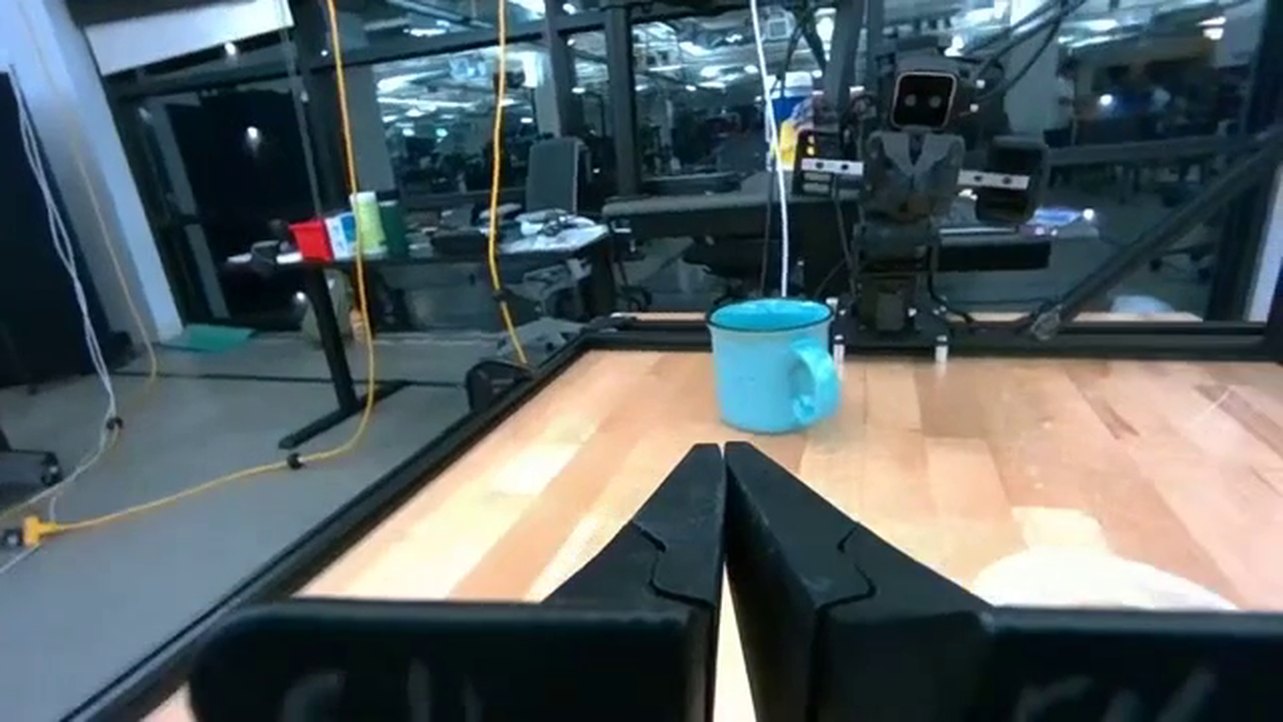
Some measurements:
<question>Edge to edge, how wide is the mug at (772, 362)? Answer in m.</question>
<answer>roughly 0.097 m</answer>
